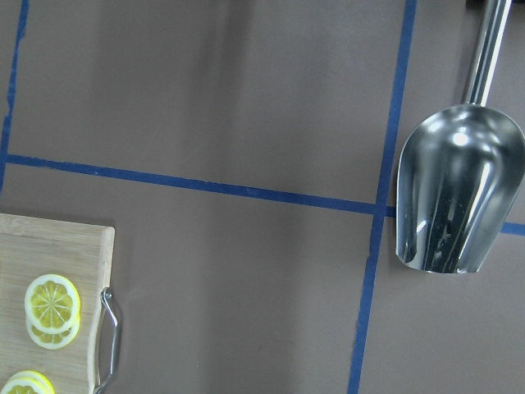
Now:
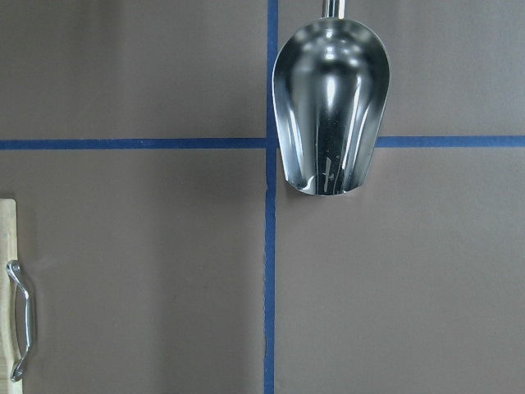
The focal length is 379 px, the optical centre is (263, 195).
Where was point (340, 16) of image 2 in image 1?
[482, 104]
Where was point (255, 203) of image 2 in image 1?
[354, 268]
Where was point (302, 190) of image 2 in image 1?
[407, 263]
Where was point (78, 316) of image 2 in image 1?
[161, 351]
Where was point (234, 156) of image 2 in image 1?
[339, 217]
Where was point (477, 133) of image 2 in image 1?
out of view
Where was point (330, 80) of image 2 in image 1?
[459, 162]
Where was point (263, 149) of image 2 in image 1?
[370, 215]
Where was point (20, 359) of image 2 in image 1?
[101, 384]
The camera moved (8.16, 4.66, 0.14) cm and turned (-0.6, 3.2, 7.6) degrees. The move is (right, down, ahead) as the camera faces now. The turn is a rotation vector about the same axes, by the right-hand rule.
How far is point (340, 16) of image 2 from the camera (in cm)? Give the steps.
Match in image 1: (482, 104)
Lens distortion: small
With the camera's turn undone = (482, 104) rotated by (0.6, -3.2, -7.6) degrees = (442, 76)
Shift in x = 442 - 340 = 102 px
Pixels from centre = 442 - 263 = 179 px
Depth = (focal length * move right - pixels from centre * move ahead) / shift = (379 * 8.16 - 179 * 0.14) / 102 = (3092.64 - 25.06) / 102 = 3067.58 / 102 = 30.1 cm
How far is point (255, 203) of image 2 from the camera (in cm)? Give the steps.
Match in image 1: (354, 268)
Lens distortion: small
With the camera's turn undone = (354, 268) rotated by (0.6, -3.2, -7.6) degrees = (340, 252)
Shift in x = 340 - 255 = 85 px
Pixels from centre = 340 - 263 = 77 px
Depth = (focal length * move right - pixels from centre * move ahead) / shift = (379 * 8.16 - 77 * 0.14) / 85 = (3092.64 - 10.78) / 85 = 3081.86 / 85 = 36.3 cm
